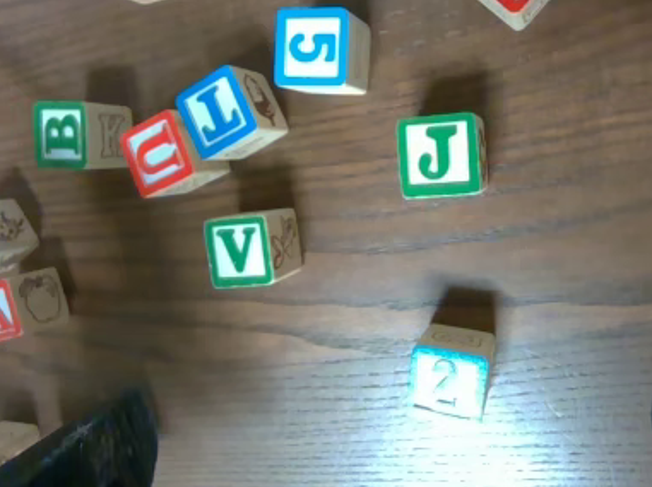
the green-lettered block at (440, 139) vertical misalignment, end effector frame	0.5 in up
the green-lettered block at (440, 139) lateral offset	0.7 in right
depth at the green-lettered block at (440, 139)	8.1 in
